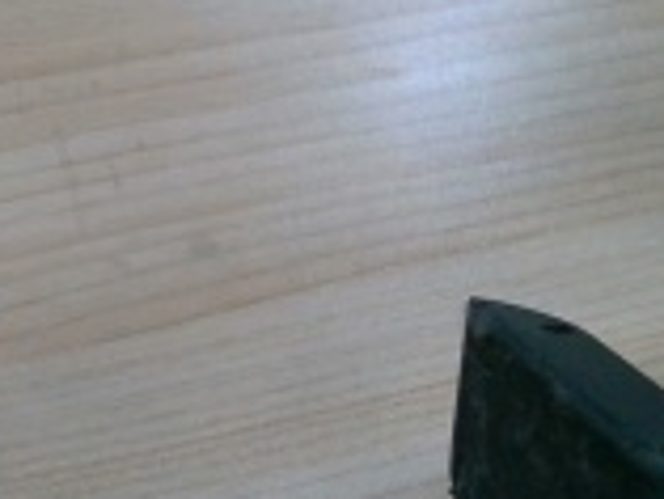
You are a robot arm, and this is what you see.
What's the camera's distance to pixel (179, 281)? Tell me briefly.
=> Measured from the camera, pixel (179, 281) is 170 mm away.
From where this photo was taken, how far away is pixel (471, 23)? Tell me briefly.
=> In this image, the depth of pixel (471, 23) is roughly 240 mm.
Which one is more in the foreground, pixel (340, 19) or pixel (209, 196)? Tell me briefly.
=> Between pixel (340, 19) and pixel (209, 196), the one more in the foreground is pixel (209, 196).
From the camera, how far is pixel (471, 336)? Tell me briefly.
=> From where the picture was taken, pixel (471, 336) is about 107 mm away.
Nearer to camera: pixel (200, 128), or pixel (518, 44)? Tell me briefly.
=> From the camera's viewpoint, the closer of pixel (200, 128) and pixel (518, 44) is pixel (200, 128).
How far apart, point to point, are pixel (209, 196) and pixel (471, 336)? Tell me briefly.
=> The vector from pixel (209, 196) to pixel (471, 336) has a length of 91 mm.
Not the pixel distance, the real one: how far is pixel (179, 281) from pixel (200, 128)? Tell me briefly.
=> Between pixel (179, 281) and pixel (200, 128), the distance is 44 mm.
